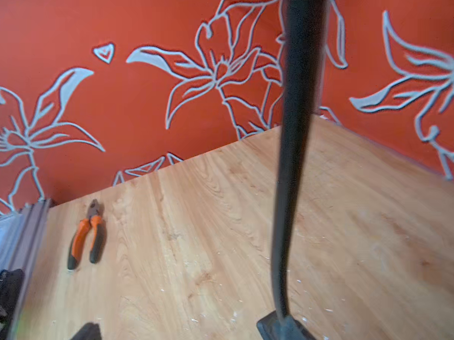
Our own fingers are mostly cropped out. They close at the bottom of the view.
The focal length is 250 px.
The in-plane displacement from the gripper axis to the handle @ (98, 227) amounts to 18.8 cm left and 19.4 cm down.
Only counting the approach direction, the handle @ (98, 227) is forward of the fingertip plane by 35.2 cm.
